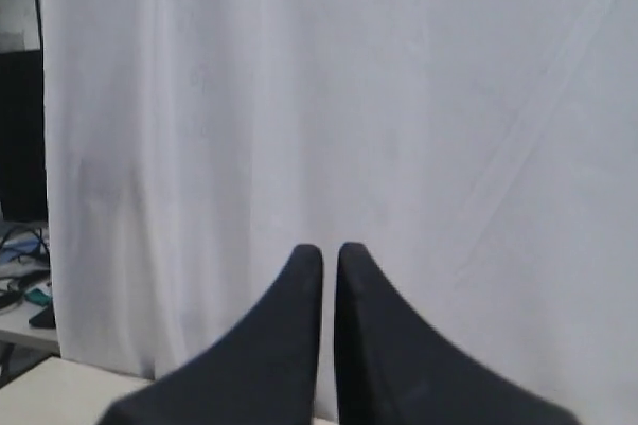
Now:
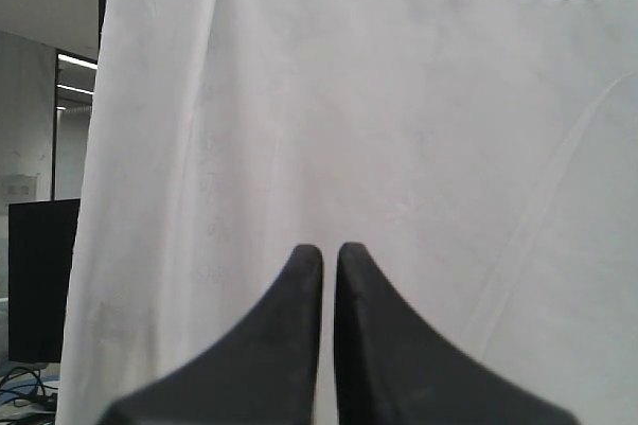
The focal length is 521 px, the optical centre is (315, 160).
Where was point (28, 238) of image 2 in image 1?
[3, 95]
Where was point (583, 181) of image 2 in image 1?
out of view
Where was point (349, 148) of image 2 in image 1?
out of view
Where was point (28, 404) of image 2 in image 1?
[31, 261]
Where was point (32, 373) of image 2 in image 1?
[33, 232]
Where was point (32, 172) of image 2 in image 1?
[17, 29]
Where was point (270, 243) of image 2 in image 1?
[262, 94]
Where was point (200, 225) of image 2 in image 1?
[181, 75]
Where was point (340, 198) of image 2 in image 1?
[341, 40]
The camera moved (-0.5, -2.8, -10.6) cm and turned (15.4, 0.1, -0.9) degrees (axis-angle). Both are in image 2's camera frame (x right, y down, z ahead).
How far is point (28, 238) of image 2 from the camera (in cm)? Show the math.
In image 1: (3, 95)
Lens distortion: small
Corrected for the turn = (3, 95) rotated by (-15.4, -0.1, 0.9) degrees = (1, 231)
Disparity in x = 1 - 28 = -27 px
Pixels from centre = 1 - 315 = -314 px
Depth = (focal length * move right - pixels from centre * move ahead) / disparity = (521 * (-0.5) - (-314) * (-10.6)) / (-27) = (-260.5 - 3328.4) / (-27) = -3588.9 / (-27) = 132.9 cm
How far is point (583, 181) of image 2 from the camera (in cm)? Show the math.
In image 1: out of view, so can't triangulate
Depth by eye ≈ 68.1 cm
